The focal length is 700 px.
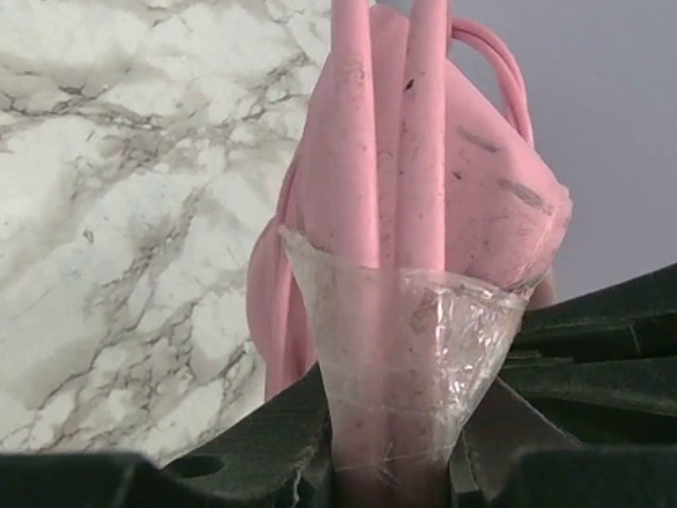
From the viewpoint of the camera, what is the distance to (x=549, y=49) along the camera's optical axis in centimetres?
73.0

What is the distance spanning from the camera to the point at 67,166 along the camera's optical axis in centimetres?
44.1

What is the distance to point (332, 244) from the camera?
3.28 inches

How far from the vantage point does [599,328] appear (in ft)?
0.539

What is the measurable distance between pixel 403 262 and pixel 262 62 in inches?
21.87

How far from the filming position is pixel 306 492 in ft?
0.222

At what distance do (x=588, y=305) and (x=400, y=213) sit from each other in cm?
10.4

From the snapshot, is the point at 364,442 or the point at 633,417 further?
the point at 633,417

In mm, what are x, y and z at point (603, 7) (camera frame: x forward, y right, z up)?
(688, 272, 255)

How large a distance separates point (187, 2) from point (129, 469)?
56.5cm

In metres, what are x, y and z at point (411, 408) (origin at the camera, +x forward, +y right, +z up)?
(0.080, 0.008, -0.017)

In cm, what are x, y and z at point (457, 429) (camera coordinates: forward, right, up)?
(8.6, 1.5, -2.2)

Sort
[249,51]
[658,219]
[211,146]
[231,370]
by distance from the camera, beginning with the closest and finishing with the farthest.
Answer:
[231,370] → [211,146] → [249,51] → [658,219]

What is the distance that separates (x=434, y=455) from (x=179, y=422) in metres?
0.398

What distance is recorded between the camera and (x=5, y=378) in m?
0.383

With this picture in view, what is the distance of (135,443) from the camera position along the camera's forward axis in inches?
16.83

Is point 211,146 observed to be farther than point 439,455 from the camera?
Yes

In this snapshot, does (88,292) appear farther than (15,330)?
Yes

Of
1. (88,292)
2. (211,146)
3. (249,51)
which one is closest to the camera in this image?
(88,292)

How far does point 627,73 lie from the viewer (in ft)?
2.270

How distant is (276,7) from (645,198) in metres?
0.422

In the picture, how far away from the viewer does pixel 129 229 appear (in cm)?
46.3

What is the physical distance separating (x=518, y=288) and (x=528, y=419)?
0.017 m
